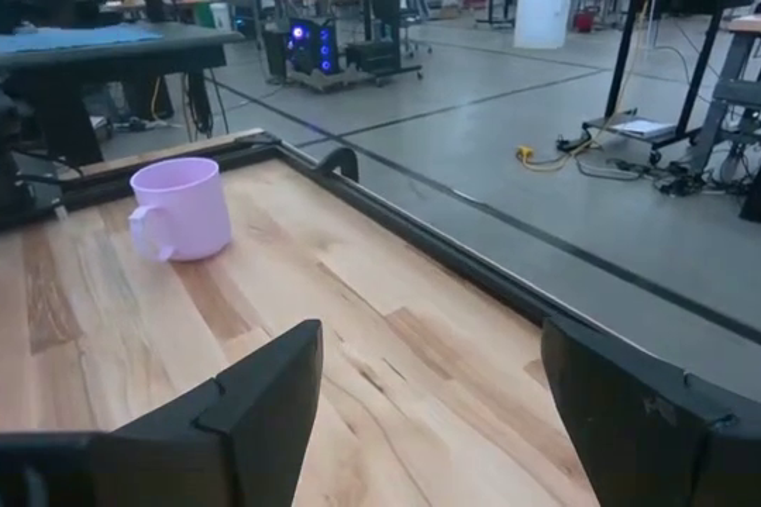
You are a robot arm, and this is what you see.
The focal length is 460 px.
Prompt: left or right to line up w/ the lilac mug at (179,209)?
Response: Left.

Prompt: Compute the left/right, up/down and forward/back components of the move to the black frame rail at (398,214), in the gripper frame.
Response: Left: 0.001 m / down: 0.091 m / forward: 0.432 m.

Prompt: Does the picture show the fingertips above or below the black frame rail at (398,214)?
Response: Below.

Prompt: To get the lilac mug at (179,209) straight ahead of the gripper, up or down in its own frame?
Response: Down.

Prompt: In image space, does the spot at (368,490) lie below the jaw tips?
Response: Yes.

